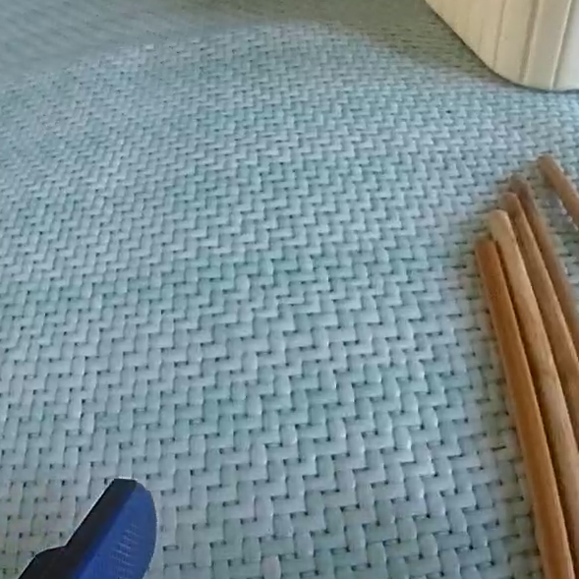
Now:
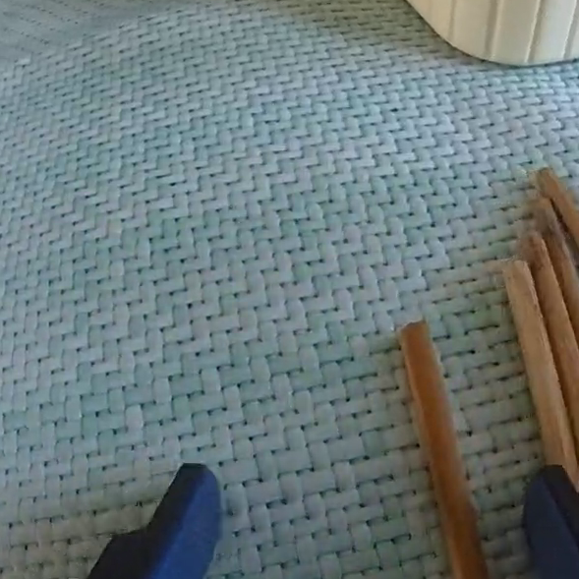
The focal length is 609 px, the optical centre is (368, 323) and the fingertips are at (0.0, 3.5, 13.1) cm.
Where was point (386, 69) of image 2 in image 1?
[444, 84]
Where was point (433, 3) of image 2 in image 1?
[481, 40]
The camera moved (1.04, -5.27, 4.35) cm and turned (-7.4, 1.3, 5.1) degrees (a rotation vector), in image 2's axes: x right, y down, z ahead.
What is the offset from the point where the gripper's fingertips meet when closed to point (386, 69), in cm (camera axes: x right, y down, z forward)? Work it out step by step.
In image 1: (444, 84)
Lens distortion: noticeable, but triangulation still works here
With the camera's turn undone = (444, 84) rotated by (7.4, -1.3, -5.1) degrees = (408, -17)
Shift in y = -17 - 69 = -86 px
Pixels from centre = -17 - 323 = -340 px
Depth = (focal length * move down - pixels from centre * move ahead) / shift = (609 * (-5.27) - (-340) * 4.35) / (-86) = (-3209.43 - (-1479)) / (-86) = -1730.43 / (-86) = 20.1 cm
Right of the camera: about 0.6 cm
Down from the camera: about -9.0 cm
From the fingertips = (right, down, depth) - fingertips = (0.6, -9.0, 20.1) - (0.0, 3.5, 13.1) = (0.6, -12.5, 7.0) cm
Between the fingers? no
